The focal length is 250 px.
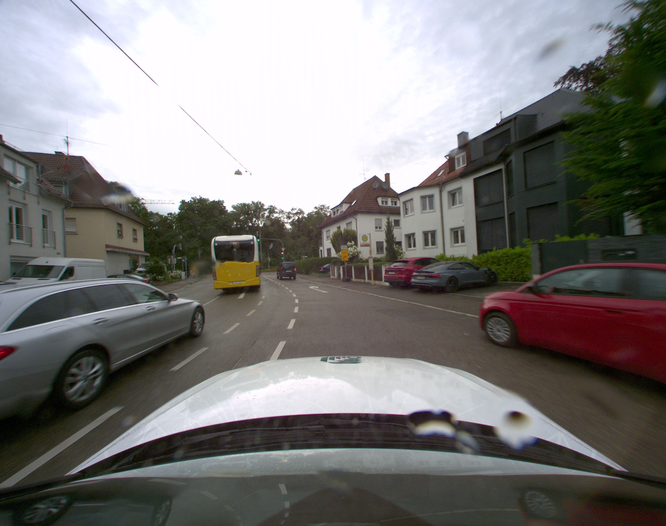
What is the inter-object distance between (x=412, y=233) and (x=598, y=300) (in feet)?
65.5

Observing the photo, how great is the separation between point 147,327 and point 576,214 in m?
16.9

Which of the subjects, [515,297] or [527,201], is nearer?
[515,297]

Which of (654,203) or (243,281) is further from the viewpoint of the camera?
(243,281)

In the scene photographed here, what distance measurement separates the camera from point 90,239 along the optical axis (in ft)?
76.6

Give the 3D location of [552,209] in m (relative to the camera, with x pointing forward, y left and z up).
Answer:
(12.89, -11.09, 2.63)

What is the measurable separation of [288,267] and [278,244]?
44.5m

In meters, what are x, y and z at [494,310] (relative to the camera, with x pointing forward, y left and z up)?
(4.88, -3.07, -0.94)

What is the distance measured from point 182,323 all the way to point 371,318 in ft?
14.7

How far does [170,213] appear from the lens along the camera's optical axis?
205ft

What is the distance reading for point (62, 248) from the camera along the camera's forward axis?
58.7 ft

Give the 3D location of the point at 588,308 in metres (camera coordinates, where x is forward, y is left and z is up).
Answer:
(3.34, -3.36, -0.63)

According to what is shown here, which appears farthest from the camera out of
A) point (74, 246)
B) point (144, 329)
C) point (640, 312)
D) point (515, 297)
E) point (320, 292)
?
point (74, 246)

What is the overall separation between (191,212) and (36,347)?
7165cm

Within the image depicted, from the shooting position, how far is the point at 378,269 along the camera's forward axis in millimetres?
16612

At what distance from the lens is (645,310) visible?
9.40ft

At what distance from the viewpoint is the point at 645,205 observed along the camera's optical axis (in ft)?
19.3

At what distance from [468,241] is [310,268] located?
18891 millimetres

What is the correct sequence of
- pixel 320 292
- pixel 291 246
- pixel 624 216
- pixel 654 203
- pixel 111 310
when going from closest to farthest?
pixel 111 310, pixel 654 203, pixel 624 216, pixel 320 292, pixel 291 246

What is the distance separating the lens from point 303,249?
229ft

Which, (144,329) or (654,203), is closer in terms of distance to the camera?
(144,329)

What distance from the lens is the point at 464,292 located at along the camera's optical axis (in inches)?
429

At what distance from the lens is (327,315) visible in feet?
24.2
